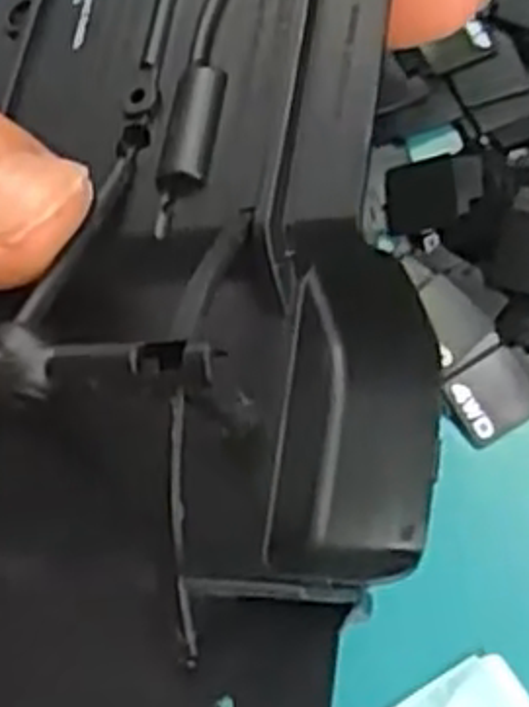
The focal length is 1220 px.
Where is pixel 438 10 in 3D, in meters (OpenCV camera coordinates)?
(0.023, -0.045, 0.160)

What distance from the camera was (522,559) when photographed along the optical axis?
0.22m

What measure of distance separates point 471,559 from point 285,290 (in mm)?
92

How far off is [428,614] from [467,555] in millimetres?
12

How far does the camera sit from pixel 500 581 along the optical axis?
0.22 metres

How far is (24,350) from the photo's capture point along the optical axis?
0.14 meters

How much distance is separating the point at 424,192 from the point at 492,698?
0.294 ft

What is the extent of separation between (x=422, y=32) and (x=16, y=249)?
2.42 inches

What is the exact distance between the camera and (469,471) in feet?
0.74

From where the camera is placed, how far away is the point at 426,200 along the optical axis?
9.07 inches

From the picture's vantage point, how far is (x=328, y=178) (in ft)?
0.48

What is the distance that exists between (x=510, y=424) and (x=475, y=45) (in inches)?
2.91

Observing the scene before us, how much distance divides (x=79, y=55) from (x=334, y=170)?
50 millimetres

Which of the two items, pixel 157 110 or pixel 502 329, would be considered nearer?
pixel 157 110

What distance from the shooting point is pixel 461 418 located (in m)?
0.23

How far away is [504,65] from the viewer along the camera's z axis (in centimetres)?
24.0

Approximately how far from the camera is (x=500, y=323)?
22.4cm

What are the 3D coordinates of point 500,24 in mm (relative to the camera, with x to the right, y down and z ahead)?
(46, -65, 240)

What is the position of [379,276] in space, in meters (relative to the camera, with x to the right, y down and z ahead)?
(0.014, -0.009, 0.148)
